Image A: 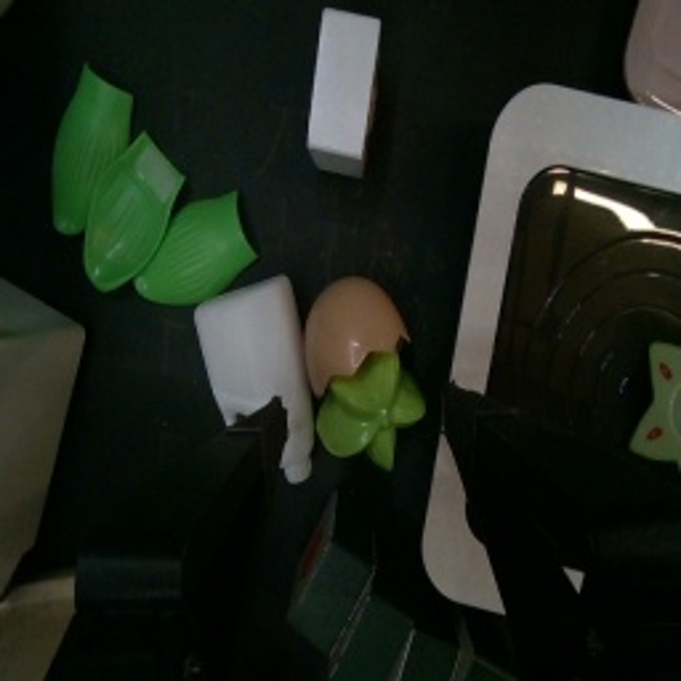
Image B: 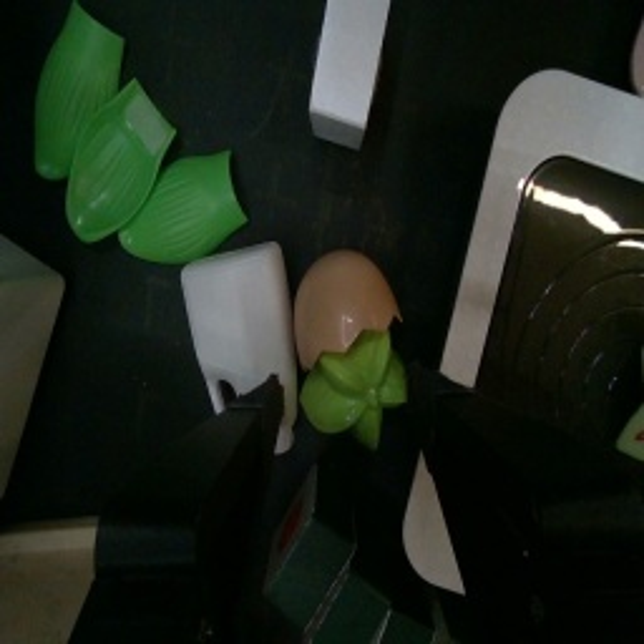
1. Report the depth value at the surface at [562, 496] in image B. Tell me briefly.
I'd say 71 millimeters.
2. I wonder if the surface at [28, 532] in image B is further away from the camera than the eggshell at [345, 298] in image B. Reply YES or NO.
YES
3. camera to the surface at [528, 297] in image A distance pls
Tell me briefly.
It's about 152 millimeters away.
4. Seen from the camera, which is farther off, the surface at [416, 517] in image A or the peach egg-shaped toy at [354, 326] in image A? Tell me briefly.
It would be the surface at [416, 517] in image A.
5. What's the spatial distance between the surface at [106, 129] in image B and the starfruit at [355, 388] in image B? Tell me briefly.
About 128 millimeters.
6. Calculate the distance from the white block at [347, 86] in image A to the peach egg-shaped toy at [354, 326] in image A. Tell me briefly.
Roughly 64 millimeters.
